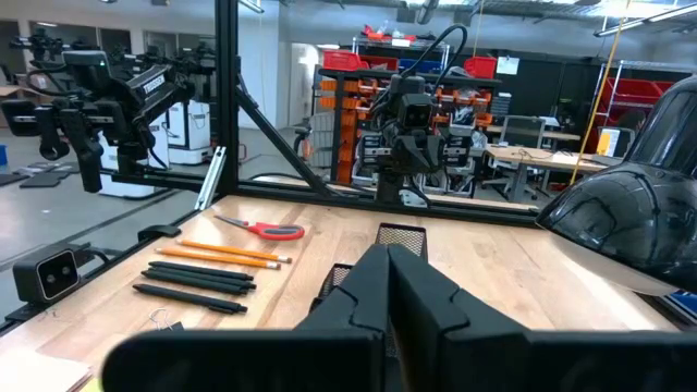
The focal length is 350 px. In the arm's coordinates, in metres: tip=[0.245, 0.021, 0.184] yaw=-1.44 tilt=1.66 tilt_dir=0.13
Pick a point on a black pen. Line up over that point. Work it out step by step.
Black pen: at (219, 305)
Spot straight below the gripper: below the picture
Offset right in the picture: about -0.141 m
Offset up in the picture: about 0.242 m
Picture right, in the arm's axes = (cos(yaw), sin(yaw)) = (cos(-1.44), sin(-1.44)) = (0.130, -0.991)
Picture up, in the arm's axes = (-sin(yaw), cos(yaw)) = (0.991, 0.130)
Move = offset right * picture right + offset up * picture up = -0.141 * (0.130, -0.991) + 0.242 * (0.991, 0.130) = (0.221, 0.171) m
New position = tip + move = (0.245, 0.021) + (0.221, 0.171) = (0.466, 0.192) m
Length of the move = sqrt(0.221^2 + 0.171^2) = 0.279 m
Lined up to begin with (within 0.02 m)? 0.279 >= 0.02, so no
